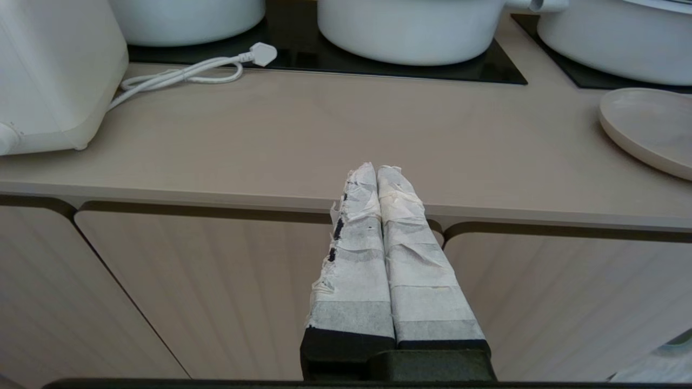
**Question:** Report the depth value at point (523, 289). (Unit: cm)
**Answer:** 45.4 cm.

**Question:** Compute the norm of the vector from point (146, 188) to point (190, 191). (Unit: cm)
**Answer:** 4.4 cm.

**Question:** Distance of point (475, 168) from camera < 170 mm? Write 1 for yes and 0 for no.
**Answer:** 0

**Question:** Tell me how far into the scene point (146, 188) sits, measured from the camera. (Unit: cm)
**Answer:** 35.2 cm.

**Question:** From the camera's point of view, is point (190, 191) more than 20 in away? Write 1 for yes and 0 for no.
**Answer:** 0

